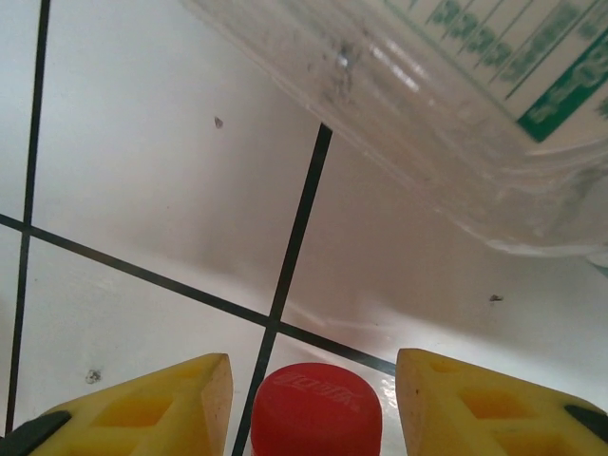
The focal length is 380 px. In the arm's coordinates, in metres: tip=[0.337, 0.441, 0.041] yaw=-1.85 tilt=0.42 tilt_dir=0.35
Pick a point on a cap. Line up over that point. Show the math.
Cap: pixel (315, 408)
Going straight down, the gripper lands at: (312, 370)
Offset right in the picture: about 0.004 m
Offset up in the picture: about -0.003 m
Picture right, in the arm's axes = (cos(yaw), sin(yaw)) = (cos(-1.85), sin(-1.85)) = (-0.276, -0.961)
Picture up, in the arm's axes = (-sin(yaw), cos(yaw)) = (0.961, -0.276)
Move = offset right * picture right + offset up * picture up = 0.004 * (-0.276, -0.961) + (-0.003) * (0.961, -0.276) = (-0.004, -0.003) m
New position = tip + move = (0.337, 0.441) + (-0.004, -0.003) = (0.333, 0.438) m
Distance to move = sqrt((-0.004)^2 + (-0.003)^2) = 0.005 m
Already lined up (within 0.02 m)? 0.005 < 0.02, so yes
